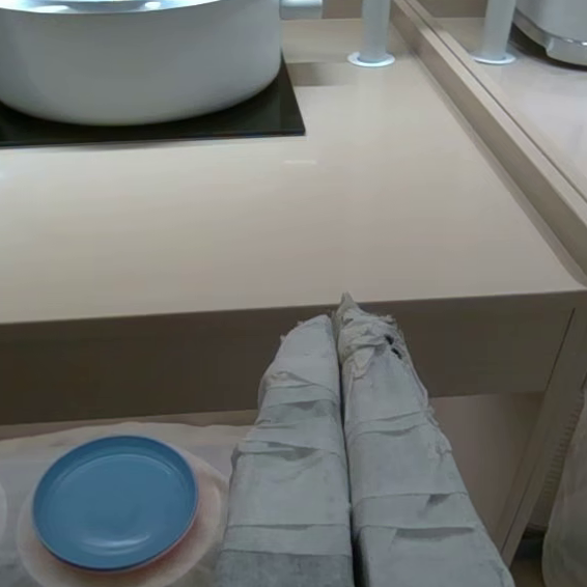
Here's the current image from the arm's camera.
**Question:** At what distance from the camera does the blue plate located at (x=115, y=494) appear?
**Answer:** roughly 81.3 centimeters

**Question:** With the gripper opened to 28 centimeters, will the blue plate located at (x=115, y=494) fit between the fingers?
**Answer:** yes

